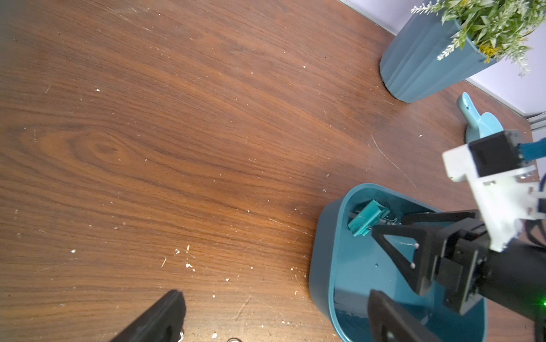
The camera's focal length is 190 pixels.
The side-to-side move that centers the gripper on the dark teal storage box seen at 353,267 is 11 centimetres right.
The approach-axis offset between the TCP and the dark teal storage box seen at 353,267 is 13 centimetres.
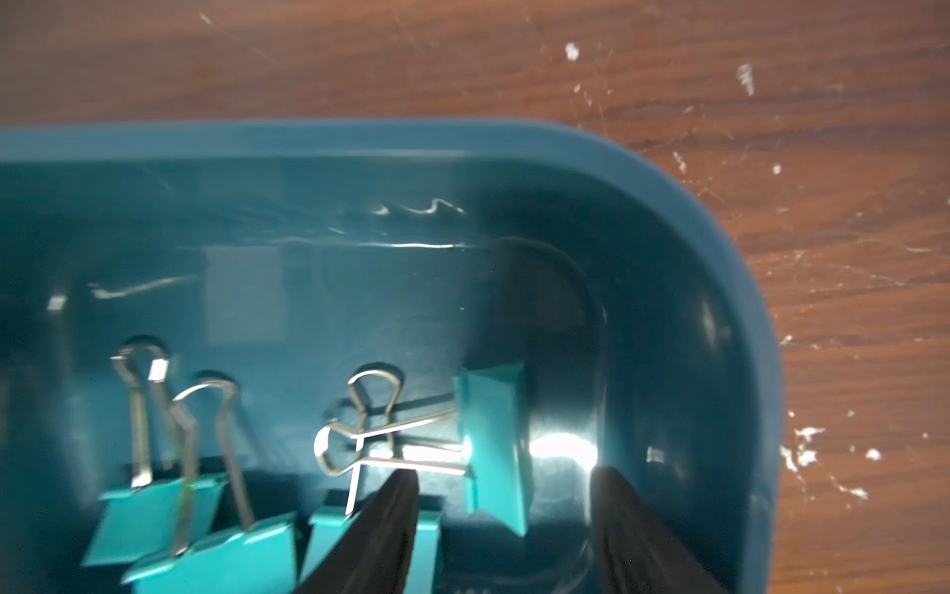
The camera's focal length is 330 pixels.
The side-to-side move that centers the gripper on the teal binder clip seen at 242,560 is 10 centimetres left.
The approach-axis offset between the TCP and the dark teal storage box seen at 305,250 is 6 centimetres.
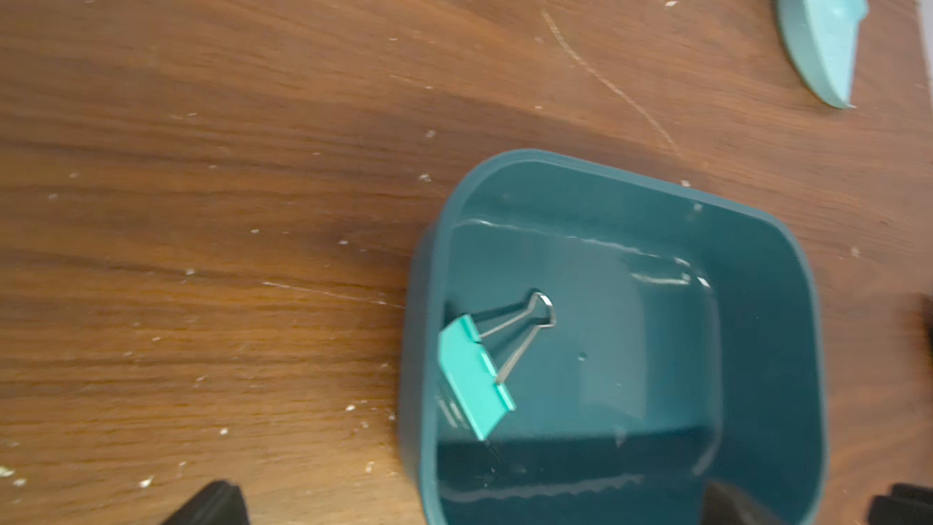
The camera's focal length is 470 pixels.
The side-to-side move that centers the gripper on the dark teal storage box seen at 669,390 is 13 centimetres right.
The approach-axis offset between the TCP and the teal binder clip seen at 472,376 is 11 centimetres.
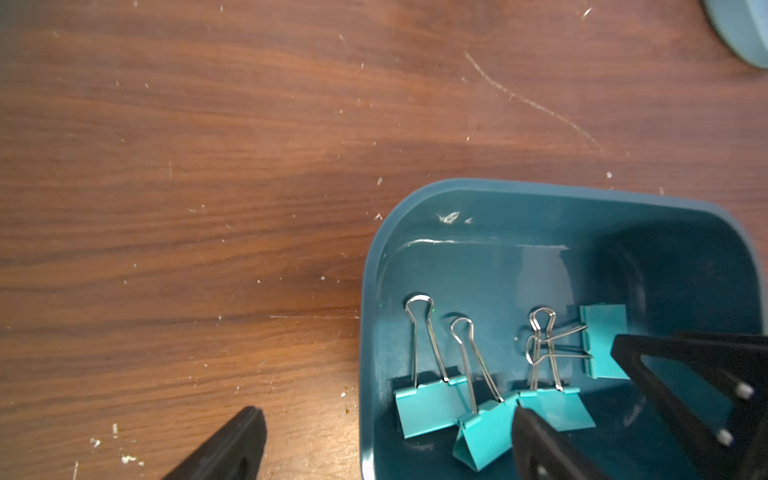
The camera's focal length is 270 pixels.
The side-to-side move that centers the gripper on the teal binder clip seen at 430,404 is 3 centimetres right.
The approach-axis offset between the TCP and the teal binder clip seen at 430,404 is 5 centimetres.
